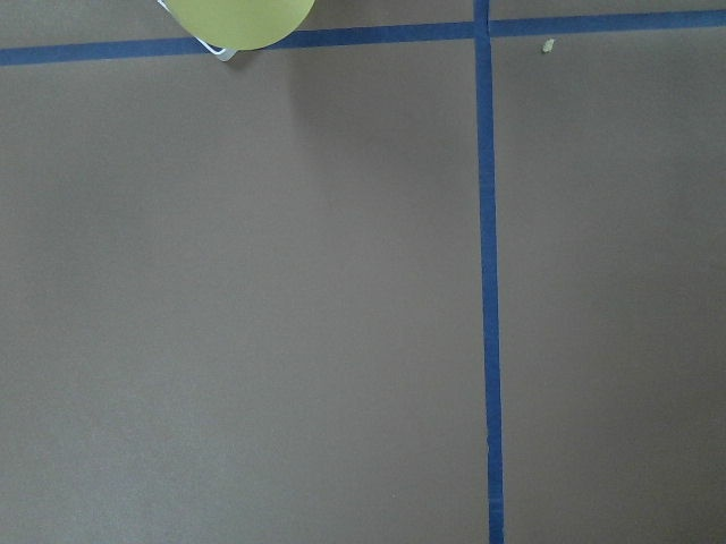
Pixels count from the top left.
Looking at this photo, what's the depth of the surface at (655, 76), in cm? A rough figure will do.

Depth: 32 cm.

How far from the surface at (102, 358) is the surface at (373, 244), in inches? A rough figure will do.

Looks like 8 in.

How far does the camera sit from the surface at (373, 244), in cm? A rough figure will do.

Around 33 cm.

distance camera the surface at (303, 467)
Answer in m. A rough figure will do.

Approximately 0.35 m.

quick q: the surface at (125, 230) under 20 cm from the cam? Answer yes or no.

no

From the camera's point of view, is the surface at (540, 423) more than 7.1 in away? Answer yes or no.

yes

